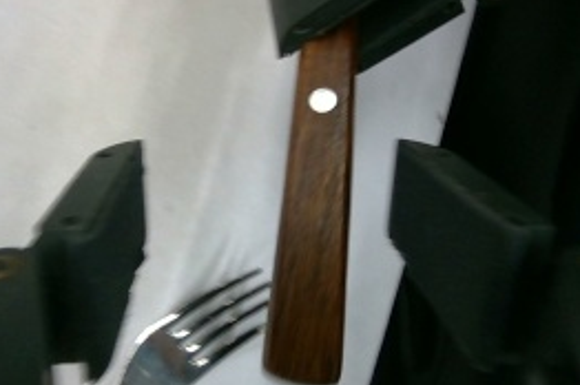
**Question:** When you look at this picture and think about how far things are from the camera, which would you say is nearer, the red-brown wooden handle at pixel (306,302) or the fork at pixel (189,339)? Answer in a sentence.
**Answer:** Of the red-brown wooden handle at pixel (306,302) and the fork at pixel (189,339), the lower depth value goes to the red-brown wooden handle.

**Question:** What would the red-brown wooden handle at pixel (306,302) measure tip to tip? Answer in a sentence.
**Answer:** The physical length of the red-brown wooden handle at pixel (306,302) comes to roughly 0.077 m.

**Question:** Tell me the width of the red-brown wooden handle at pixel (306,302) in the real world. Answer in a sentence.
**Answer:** The red-brown wooden handle at pixel (306,302) measures 0.014 m across.

